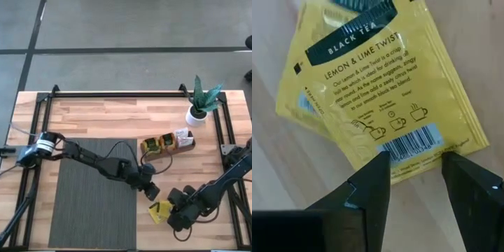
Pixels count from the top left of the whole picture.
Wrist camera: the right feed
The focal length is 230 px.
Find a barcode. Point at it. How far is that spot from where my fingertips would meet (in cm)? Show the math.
Where the fingertips would meet: pixel (422, 164), depth ≈ 10.9 cm
Barcode: pixel (413, 143), depth ≈ 10.1 cm
Ahead = object depth - fingertip depth = 10.1 - 10.9 = -0.8 cm
Right of the fingertips ≈ -0.5 cm
Down from the fingertips ≈ -1.1 cm
Straight-line distance = √(ahead² + right² + down²) = √((-0.8)² + (-0.5)² + (-1.1)²) = 1.4 cm
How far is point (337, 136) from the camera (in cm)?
10.5
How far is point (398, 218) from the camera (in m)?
0.113
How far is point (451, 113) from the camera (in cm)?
9.7
